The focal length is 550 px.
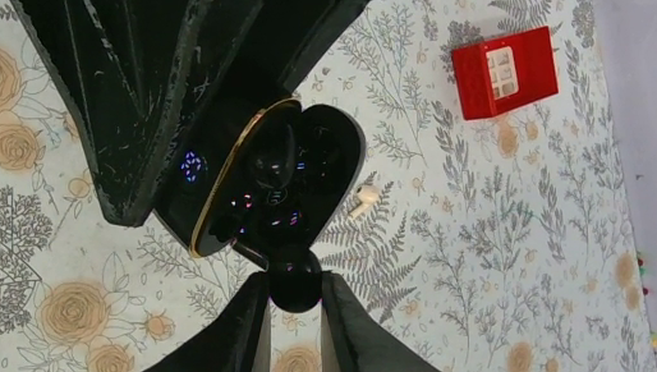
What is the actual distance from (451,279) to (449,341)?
58 mm

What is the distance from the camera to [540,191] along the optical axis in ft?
1.896

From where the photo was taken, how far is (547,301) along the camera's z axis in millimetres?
588

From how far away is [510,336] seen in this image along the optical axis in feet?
1.824

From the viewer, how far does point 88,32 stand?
0.131 m

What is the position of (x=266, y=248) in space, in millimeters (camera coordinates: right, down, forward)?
(-17, 17, 152)

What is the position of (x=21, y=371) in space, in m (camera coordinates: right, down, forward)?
(-0.183, 0.110, 0.312)

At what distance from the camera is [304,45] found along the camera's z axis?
14.2 centimetres

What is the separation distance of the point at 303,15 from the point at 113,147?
5.9 cm

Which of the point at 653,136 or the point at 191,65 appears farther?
the point at 653,136

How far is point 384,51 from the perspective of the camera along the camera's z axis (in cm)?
46.2

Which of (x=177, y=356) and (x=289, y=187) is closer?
(x=177, y=356)

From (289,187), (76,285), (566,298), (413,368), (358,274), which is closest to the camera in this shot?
(413,368)

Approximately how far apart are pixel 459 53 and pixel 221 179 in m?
0.406

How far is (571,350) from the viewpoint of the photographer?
2.010 ft

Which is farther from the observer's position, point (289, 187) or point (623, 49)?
point (623, 49)

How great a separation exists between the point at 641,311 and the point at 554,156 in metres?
0.259

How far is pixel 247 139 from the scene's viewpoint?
0.128m

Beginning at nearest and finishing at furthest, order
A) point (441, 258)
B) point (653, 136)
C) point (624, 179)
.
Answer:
point (441, 258) < point (653, 136) < point (624, 179)

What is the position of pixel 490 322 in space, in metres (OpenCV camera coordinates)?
(0.156, 0.133, 0.538)

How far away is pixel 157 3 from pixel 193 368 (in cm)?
7.9

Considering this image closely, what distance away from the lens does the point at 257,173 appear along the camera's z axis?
13.3 cm

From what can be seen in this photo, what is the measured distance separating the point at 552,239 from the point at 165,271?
0.413 m
